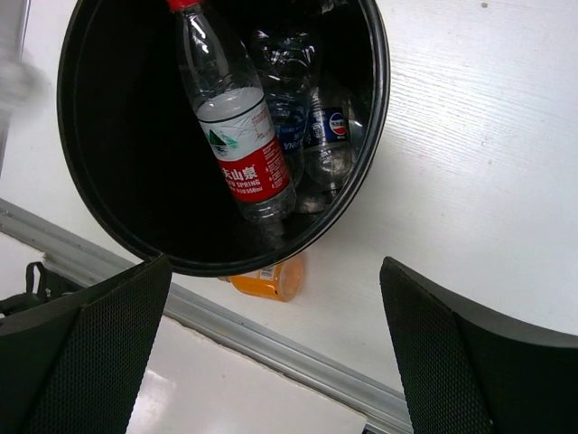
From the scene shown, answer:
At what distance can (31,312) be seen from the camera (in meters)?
0.09

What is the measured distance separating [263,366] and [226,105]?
0.39 m

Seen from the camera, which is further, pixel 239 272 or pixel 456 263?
pixel 456 263

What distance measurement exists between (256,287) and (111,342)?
1.123ft

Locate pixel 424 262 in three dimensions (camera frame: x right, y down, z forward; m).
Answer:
(0.170, 0.050, 0.441)

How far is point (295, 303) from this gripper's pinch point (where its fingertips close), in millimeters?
364

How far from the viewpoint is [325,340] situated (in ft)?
1.61

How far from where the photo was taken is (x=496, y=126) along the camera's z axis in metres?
0.41

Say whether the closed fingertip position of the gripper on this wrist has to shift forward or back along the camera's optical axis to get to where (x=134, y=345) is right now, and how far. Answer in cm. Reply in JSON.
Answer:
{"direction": "back", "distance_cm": 3.3}

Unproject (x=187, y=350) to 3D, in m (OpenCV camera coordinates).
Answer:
(-0.161, 0.202, 0.558)

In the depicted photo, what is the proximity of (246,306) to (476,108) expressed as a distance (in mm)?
401

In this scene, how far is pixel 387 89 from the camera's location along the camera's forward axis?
197mm

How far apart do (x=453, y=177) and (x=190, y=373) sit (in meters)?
0.48

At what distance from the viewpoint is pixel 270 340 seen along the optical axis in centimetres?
51.7

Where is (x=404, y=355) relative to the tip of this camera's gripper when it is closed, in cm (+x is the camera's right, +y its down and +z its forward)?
(4.5, 2.9, -3.0)

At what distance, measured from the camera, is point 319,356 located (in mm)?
495

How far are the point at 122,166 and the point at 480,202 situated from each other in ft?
1.27

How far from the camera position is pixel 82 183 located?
260mm

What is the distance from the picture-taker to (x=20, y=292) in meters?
0.66

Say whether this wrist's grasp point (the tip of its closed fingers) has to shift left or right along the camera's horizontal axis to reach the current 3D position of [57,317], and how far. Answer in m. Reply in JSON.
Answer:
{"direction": "left", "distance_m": 0.048}

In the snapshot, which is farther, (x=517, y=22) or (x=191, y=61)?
(x=517, y=22)

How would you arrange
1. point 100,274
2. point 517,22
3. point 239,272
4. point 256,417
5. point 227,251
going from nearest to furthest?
point 239,272 < point 227,251 < point 517,22 < point 256,417 < point 100,274

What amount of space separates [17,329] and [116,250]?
0.57m

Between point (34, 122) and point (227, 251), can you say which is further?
point (34, 122)

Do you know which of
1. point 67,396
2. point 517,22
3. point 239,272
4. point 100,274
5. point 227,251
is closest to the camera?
point 67,396

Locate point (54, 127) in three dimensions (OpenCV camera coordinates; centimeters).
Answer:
(-41.3, -16.6, 61.5)

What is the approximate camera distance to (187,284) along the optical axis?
554 mm
